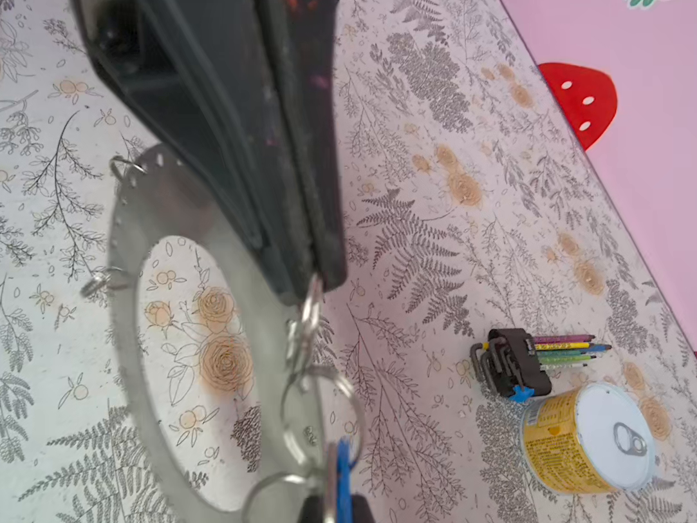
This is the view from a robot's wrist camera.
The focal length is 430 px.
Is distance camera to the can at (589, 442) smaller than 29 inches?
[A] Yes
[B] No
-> [A] Yes
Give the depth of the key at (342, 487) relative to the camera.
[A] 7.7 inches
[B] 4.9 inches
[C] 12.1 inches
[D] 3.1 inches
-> [D] 3.1 inches
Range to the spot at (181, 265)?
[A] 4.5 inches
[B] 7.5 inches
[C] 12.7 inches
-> [C] 12.7 inches
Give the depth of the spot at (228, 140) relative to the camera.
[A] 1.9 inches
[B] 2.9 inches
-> [B] 2.9 inches
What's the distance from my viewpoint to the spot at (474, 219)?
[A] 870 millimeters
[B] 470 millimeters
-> [B] 470 millimeters
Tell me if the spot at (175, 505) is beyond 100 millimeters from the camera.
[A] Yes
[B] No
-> [A] Yes
